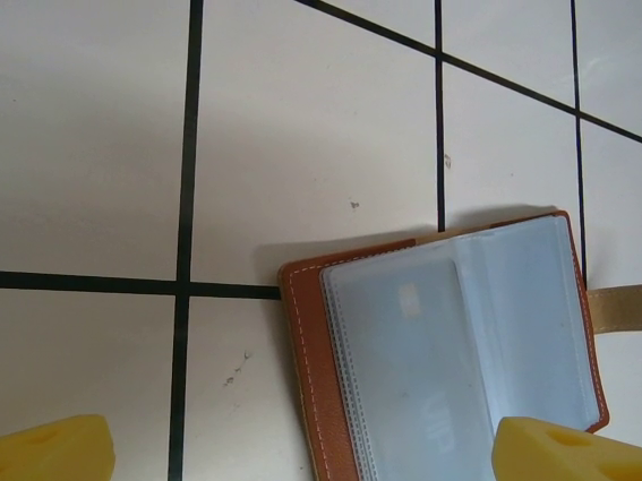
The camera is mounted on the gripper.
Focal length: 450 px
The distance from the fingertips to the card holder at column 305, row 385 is 3.7 cm.
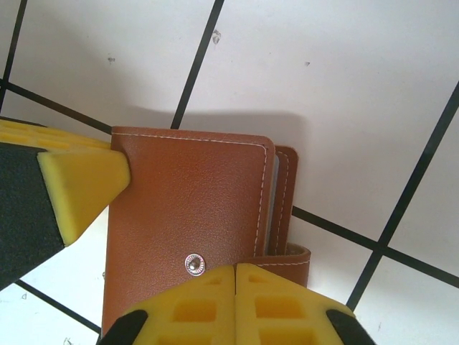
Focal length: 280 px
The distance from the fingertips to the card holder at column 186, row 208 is 3.3 cm.
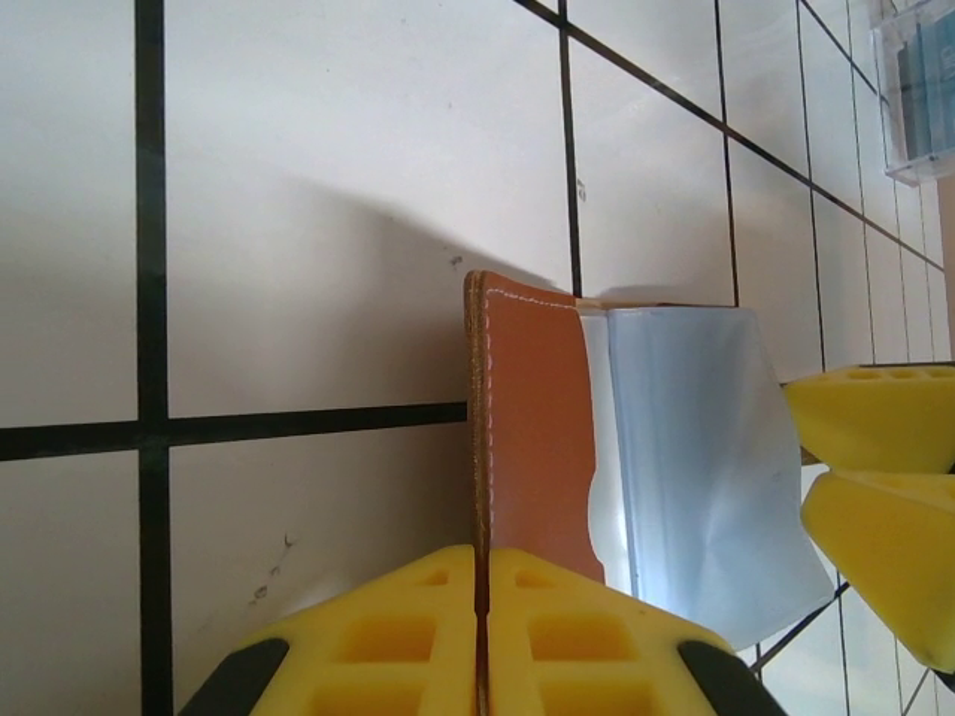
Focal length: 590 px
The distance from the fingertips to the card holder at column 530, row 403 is 3.8 cm.
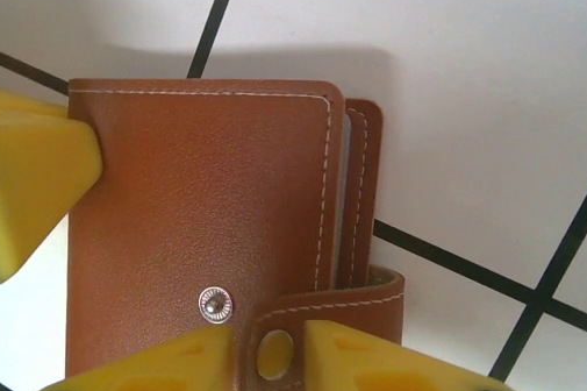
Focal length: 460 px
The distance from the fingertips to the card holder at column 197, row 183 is 3.9 cm.
